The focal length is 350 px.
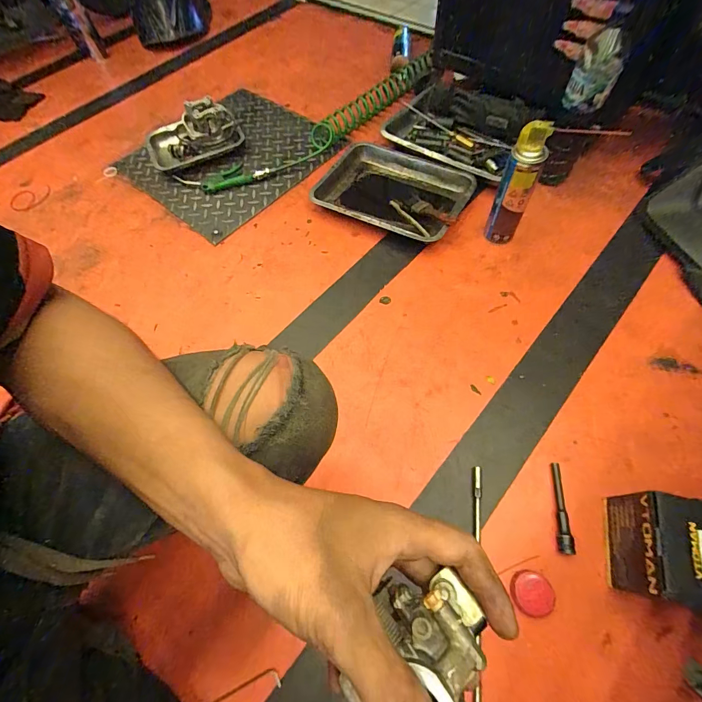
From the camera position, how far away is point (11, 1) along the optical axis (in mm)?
1676

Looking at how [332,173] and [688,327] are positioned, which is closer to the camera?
[688,327]

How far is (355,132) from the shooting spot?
42.51 inches

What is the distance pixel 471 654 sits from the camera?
158mm

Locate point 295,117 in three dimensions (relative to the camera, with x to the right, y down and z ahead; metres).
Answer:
(-0.176, -0.740, 1.107)

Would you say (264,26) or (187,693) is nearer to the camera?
(187,693)

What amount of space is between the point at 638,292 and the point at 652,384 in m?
0.213

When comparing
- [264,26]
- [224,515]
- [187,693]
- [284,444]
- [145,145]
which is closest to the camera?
[224,515]

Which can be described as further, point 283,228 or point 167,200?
point 167,200

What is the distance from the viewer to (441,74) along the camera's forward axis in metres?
1.092

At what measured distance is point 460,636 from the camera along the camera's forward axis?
16.1cm

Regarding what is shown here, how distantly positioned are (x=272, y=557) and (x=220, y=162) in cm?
112.2

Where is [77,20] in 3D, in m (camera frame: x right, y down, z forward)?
(-1.160, -1.399, 1.483)

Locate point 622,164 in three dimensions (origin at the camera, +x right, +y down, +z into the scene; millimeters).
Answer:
(710, -489, 915)

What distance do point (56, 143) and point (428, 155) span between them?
1.233m

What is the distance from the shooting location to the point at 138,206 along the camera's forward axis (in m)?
0.985

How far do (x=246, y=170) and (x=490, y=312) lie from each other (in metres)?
0.785

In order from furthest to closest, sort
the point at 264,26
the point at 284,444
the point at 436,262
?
the point at 264,26, the point at 436,262, the point at 284,444

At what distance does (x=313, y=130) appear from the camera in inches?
41.56

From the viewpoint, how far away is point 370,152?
0.979m

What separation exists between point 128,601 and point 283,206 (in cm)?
85.9

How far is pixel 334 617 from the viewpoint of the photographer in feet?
0.446

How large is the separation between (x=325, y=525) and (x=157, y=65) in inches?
94.24
